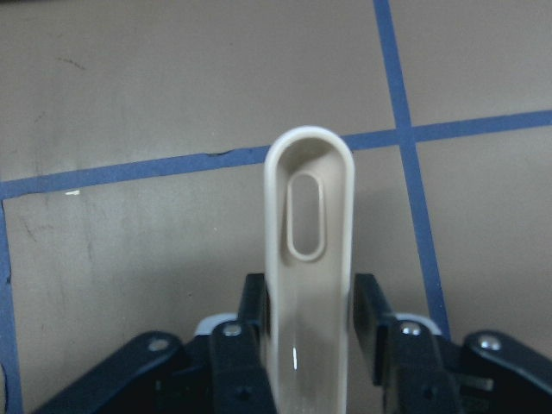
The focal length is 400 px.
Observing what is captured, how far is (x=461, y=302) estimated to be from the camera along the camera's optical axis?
0.22 m

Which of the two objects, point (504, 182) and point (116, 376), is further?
point (504, 182)

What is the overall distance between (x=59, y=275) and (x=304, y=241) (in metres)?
0.14

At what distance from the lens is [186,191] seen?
0.748 ft

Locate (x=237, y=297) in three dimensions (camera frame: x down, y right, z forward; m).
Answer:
(0.051, -0.023, 0.220)

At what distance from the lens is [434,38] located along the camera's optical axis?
0.25 m

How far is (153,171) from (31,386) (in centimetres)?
13.2

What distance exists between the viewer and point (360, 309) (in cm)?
13.5

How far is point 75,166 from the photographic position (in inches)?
8.98

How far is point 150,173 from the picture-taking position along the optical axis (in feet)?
0.75

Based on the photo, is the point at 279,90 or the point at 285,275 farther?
the point at 279,90

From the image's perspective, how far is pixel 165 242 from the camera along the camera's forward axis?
0.22 meters

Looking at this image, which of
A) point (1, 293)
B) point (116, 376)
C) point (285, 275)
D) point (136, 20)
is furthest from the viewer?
point (136, 20)

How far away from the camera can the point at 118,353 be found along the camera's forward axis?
3.75 inches

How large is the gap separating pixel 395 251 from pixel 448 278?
33 millimetres

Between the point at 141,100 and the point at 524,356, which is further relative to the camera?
the point at 141,100

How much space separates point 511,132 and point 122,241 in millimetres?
236

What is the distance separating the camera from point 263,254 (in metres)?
0.23

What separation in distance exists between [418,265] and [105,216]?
0.586 feet

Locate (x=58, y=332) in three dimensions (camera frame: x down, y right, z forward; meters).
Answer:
(0.069, -0.120, 0.215)

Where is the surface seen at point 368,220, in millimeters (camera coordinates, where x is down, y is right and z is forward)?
(8, 51, 228)

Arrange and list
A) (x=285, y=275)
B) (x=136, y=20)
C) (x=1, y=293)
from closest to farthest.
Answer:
(x=285, y=275) → (x=1, y=293) → (x=136, y=20)

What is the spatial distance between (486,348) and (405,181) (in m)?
0.14
